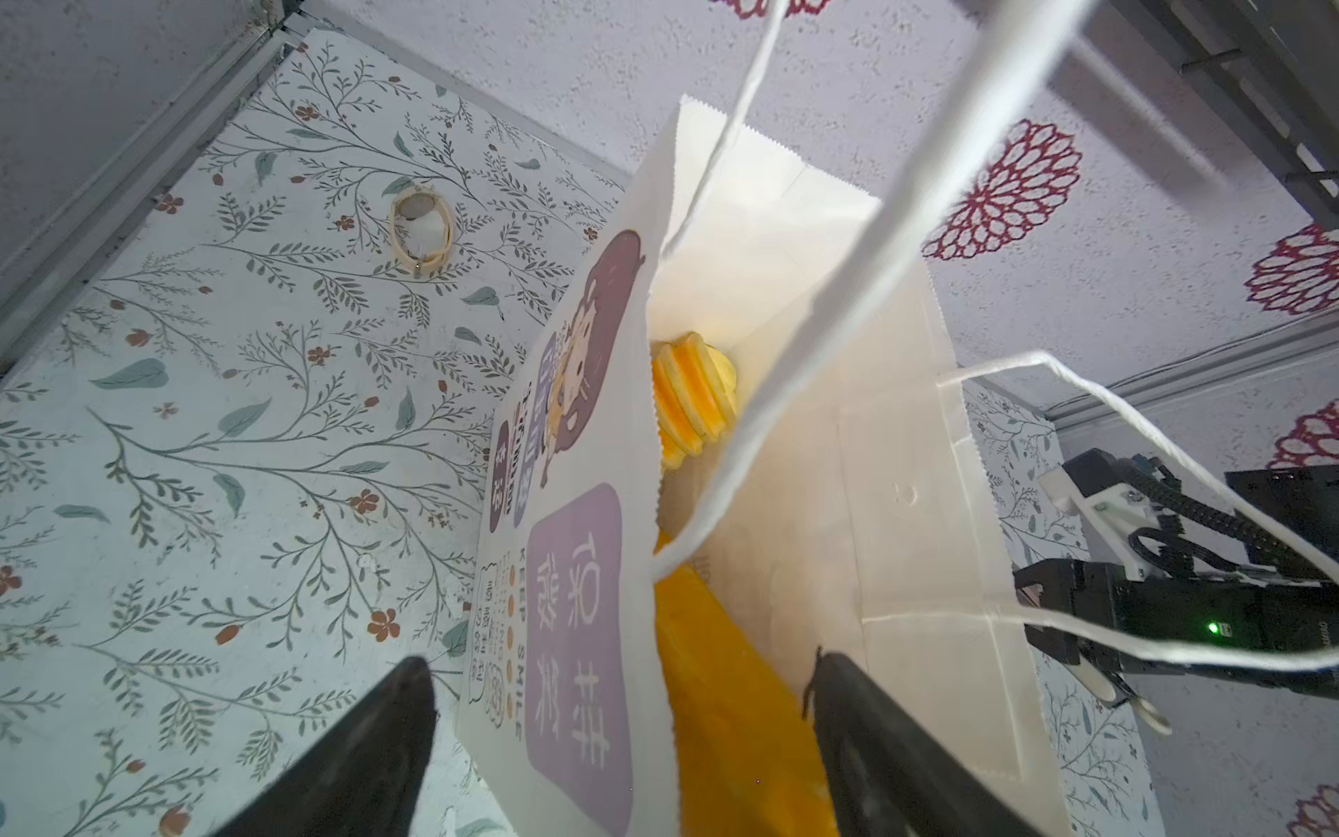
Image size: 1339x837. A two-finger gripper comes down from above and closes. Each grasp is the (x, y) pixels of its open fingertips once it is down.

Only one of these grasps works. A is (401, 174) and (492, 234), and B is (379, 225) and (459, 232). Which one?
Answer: B

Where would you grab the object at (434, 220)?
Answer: [[375, 226], [464, 244]]

